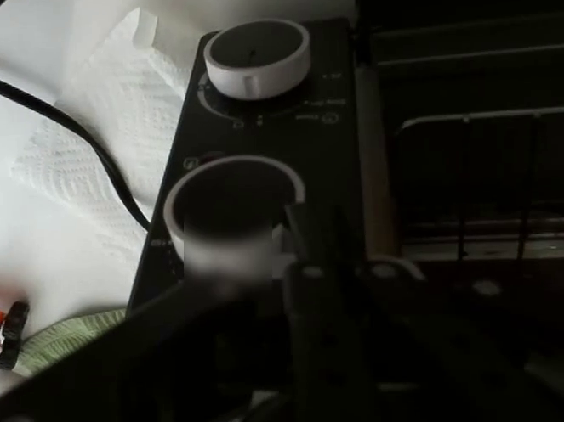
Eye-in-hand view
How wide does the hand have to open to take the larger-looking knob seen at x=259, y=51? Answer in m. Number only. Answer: 0.04
